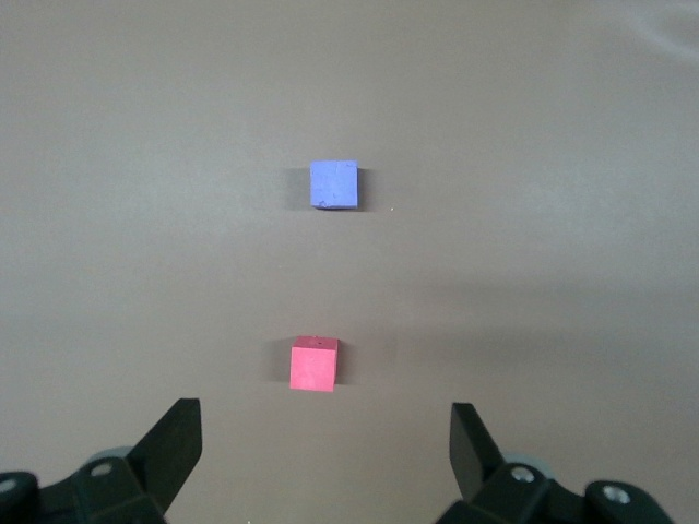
After a horizontal flip of this photo, the gripper would be on which side of the red-pink cube at (314,354): left or right?

Left.

Cropping in from just one edge, from which edge, bottom or top, would the red-pink cube at (314,354) survive longer than the purple-blue cube at (333,177)?

Top.

If I widen the canvas only on the side where the red-pink cube at (314,354) lies relative to the gripper, do I extend the right or left edge?

Left.

